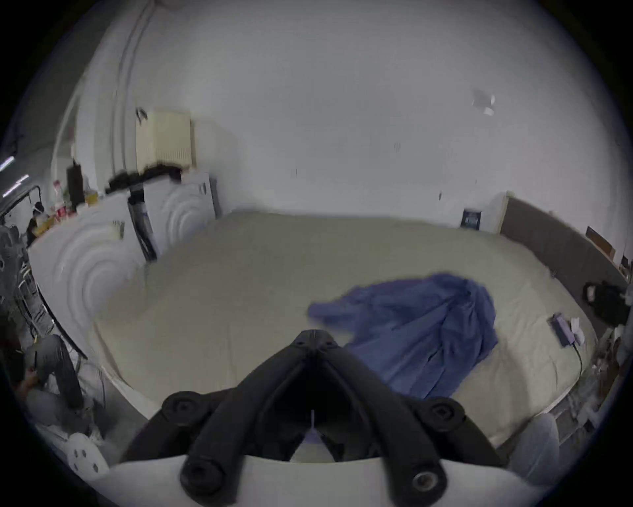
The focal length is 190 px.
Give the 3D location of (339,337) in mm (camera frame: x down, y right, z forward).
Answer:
(164, 43, 345)

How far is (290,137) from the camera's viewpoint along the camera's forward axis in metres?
1.023

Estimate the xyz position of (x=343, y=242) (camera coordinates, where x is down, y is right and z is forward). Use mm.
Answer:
(-49, 104, 743)

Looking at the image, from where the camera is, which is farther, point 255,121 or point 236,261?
point 255,121

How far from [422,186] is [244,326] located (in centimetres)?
121.7

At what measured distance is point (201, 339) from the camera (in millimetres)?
332

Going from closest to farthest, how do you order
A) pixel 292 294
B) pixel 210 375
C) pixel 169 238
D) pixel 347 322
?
pixel 210 375
pixel 347 322
pixel 292 294
pixel 169 238

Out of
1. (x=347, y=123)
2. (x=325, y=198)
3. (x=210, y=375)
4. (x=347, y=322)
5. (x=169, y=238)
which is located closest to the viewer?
(x=210, y=375)

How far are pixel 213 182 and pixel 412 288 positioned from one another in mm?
1459

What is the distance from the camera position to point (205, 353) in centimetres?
30.2

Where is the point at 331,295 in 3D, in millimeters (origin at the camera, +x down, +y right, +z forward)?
(103, 36, 461)

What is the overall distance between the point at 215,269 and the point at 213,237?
0.316 m

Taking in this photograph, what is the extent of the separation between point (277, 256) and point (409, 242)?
1.801ft

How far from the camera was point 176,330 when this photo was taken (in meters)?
0.337

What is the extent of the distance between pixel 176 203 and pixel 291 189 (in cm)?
71.9

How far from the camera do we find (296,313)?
40.9 cm

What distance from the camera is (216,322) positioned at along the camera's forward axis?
0.375 m

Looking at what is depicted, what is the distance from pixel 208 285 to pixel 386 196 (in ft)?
3.550

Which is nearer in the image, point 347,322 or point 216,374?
point 216,374

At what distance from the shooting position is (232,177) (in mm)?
1198

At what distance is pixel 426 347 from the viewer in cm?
30.7

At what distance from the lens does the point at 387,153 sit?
97.9 centimetres

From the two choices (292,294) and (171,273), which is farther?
(171,273)
